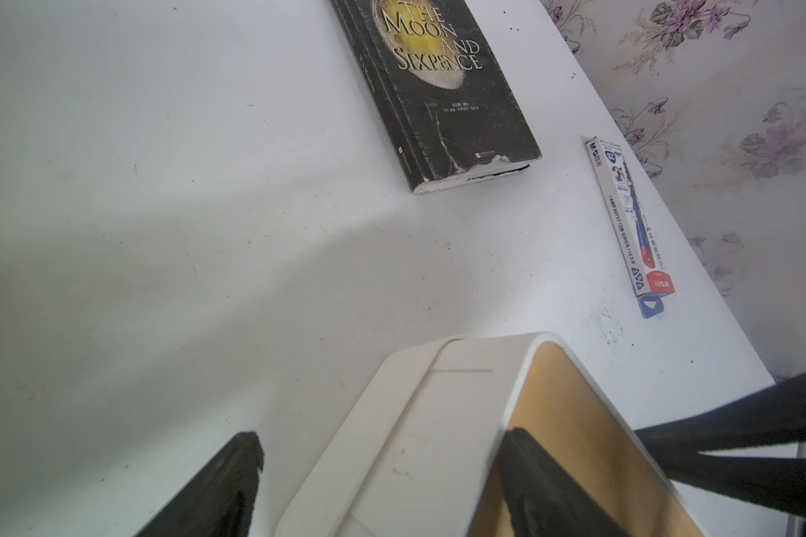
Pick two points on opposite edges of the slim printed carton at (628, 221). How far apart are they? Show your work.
Real size ≈ 20.0 cm
Opposite edges: (596, 137), (662, 309)
Apparent size = √((662 − 596)² + (309 − 137)²) = 184 px
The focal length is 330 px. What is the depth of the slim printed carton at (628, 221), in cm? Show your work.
Depth = focal length × real size / apparent size = 330 × 20.0 / 184 = 35.9 cm
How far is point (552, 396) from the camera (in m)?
0.111
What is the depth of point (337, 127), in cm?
24.2
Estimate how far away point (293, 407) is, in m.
0.172
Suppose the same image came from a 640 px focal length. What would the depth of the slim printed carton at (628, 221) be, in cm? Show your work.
Depth = focal length × real size / apparent size = 640 × 20.0 / 184 = 69.6 cm
